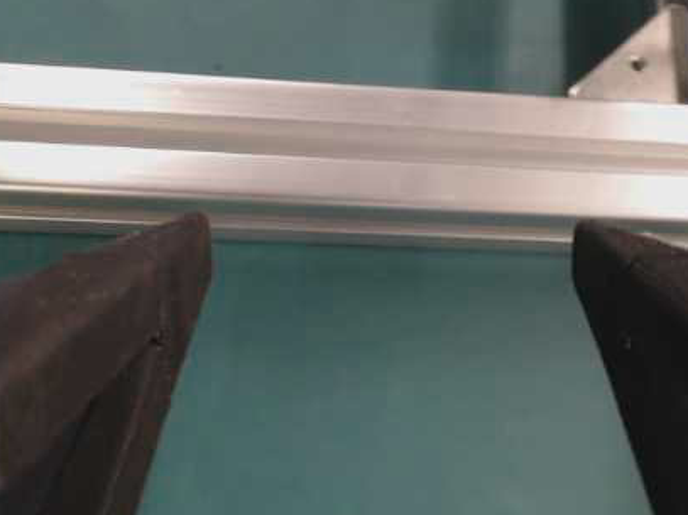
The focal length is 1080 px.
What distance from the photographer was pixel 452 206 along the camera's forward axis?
0.776 ft

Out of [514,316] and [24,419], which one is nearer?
[24,419]

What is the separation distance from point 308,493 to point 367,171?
7.4cm

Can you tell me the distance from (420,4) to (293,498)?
0.133m

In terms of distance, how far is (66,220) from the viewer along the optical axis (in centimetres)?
24.5

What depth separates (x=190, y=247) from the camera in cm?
15.2

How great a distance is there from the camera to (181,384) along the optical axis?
0.250 m

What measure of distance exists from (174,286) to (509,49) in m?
0.168

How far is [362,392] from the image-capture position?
0.254 meters

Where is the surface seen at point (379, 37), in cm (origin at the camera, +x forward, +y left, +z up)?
(28.2, -0.9, 5.8)

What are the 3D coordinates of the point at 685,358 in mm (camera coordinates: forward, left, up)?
(124, -40, -12)

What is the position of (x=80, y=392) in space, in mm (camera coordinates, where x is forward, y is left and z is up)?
(109, 26, -14)

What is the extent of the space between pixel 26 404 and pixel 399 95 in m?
0.161

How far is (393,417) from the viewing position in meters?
0.253

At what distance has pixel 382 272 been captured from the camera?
10.36 inches

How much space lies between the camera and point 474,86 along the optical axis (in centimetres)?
28.1

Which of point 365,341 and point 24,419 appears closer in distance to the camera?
point 24,419

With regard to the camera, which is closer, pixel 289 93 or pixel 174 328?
pixel 174 328

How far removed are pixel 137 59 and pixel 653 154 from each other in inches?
5.10

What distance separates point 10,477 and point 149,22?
200 millimetres

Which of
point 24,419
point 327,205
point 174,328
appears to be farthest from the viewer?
point 327,205

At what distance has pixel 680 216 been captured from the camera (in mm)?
244

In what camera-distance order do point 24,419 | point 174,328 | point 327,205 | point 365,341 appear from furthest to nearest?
point 365,341 > point 327,205 > point 174,328 > point 24,419
